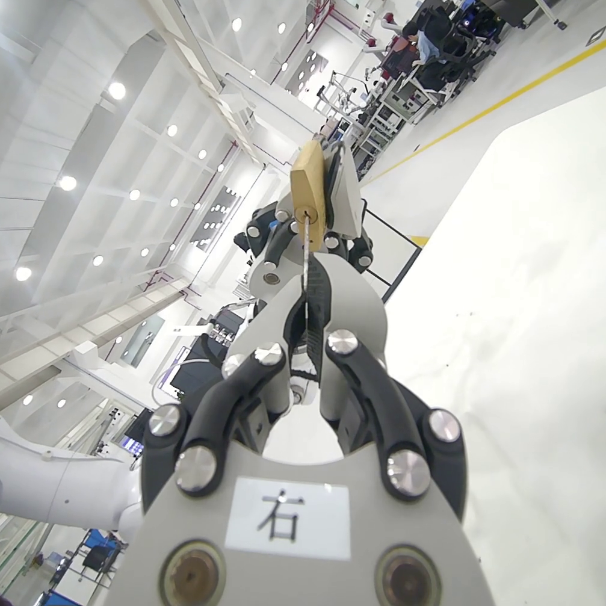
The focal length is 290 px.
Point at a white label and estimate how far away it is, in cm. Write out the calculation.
Location: (273, 516)
Edges: (230, 513), (350, 524)
Span in pixels = √((350 − 230)² + (524 − 513)²) = 121 px
True span ≈ 2.3 cm
Distance from the camera = focal length × true span ÷ span in pixels = 290 × 2.3 ÷ 121 = 5.5 cm
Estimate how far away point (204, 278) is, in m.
6.199
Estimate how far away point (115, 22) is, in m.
2.735
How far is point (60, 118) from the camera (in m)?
2.862
